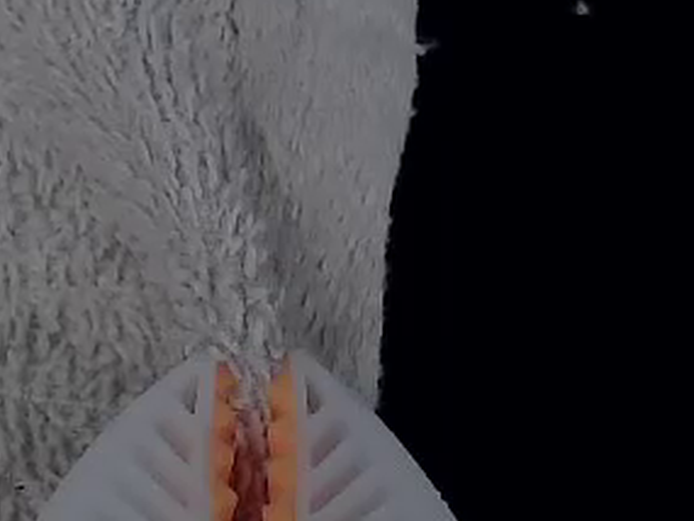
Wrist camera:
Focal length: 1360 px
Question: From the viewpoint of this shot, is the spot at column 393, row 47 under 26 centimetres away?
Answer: yes

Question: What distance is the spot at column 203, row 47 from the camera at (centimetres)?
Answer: around 16.0 centimetres

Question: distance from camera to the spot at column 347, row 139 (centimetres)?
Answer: around 15.8 centimetres

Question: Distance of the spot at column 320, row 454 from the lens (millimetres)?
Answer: around 118 millimetres

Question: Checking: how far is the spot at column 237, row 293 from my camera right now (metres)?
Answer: around 0.144 metres

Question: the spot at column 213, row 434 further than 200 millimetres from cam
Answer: no

